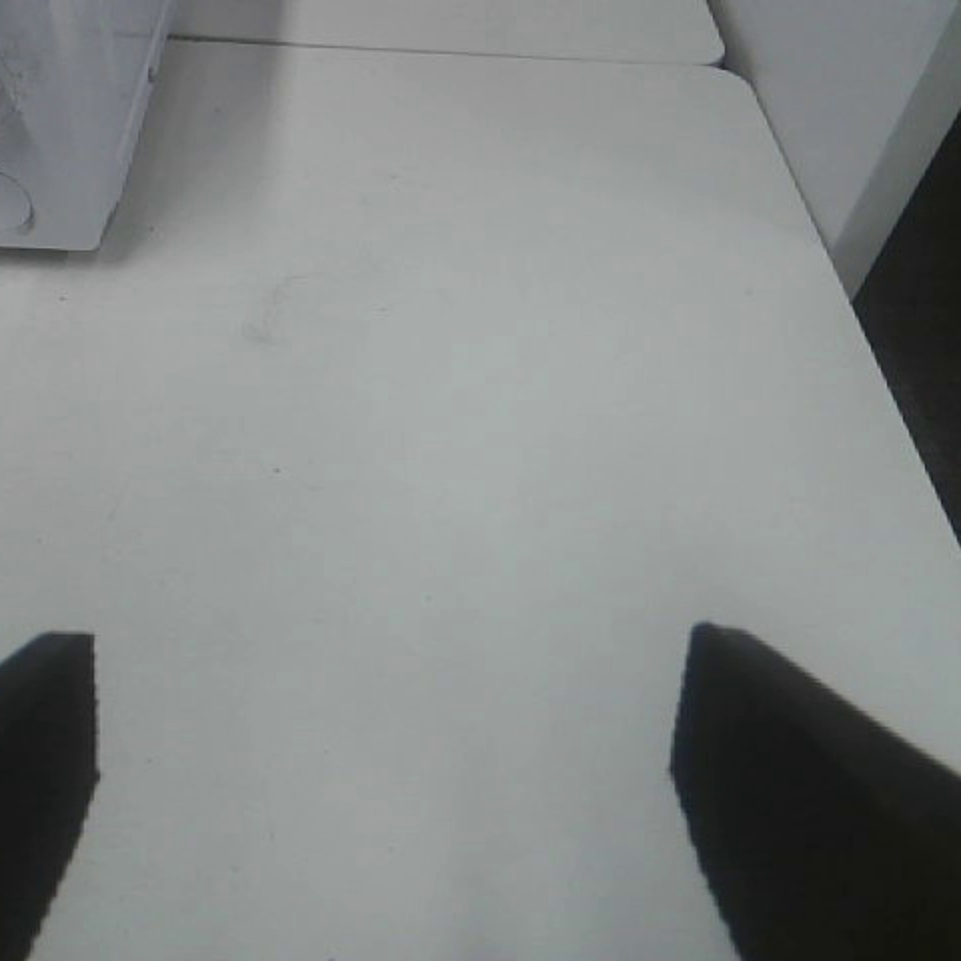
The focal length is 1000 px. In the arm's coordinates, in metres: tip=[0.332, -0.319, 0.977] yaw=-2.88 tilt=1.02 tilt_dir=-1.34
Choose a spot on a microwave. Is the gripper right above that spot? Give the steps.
Microwave: pixel (29, 139)
Where the gripper would land: below the picture
Offset right in the picture ≈ -0.148 m
Offset up in the picture ≈ 0.343 m
Picture right, in the arm's axes = (cos(yaw), sin(yaw)) = (cos(-2.88), sin(-2.88)) = (-0.966, -0.259)
Picture up, in the arm's axes = (-sin(yaw), cos(yaw)) = (0.259, -0.966)
Move = offset right * picture right + offset up * picture up = -0.148 * (-0.966, -0.259) + 0.343 * (0.259, -0.966) = (0.232, -0.293) m
New position = tip + move = (0.332, -0.319) + (0.232, -0.293) = (0.564, -0.612) m
Length of the move = sqrt(0.232^2 + (-0.293)^2) = 0.374 m
Lined up (within 0.02 m)? 0.374 >= 0.02, so no
